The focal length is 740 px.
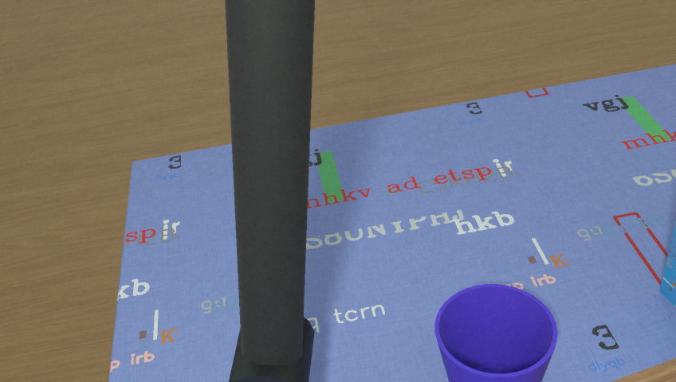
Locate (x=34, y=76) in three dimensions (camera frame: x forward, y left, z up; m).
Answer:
(2.553, 1.046, 0.395)

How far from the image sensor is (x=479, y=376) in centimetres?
50.0

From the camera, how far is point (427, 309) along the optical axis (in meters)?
0.654

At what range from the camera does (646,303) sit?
632mm

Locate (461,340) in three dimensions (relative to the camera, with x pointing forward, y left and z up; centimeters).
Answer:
(57.4, -9.5, -11.6)

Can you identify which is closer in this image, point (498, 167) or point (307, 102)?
point (307, 102)

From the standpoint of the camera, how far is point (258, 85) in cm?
34.0

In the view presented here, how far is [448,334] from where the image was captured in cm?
55.7

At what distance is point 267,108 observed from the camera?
0.347 meters

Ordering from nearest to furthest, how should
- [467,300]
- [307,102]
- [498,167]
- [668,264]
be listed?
[307,102] < [467,300] < [668,264] < [498,167]

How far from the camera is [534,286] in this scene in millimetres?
661

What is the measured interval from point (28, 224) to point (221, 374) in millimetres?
1472

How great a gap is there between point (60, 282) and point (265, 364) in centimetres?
140.2

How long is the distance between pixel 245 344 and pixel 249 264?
0.077 m

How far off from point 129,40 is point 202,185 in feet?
6.676

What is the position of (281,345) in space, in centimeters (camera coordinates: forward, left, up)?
(46.1, 3.5, -9.7)

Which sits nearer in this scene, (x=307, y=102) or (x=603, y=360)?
(x=307, y=102)

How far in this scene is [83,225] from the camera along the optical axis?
1888 mm

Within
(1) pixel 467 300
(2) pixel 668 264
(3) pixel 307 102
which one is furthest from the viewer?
(2) pixel 668 264

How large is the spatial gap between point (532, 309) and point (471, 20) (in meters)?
2.110

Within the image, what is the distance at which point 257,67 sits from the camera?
0.334 m

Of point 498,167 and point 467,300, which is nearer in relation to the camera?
point 467,300

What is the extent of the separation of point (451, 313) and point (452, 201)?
0.225 m
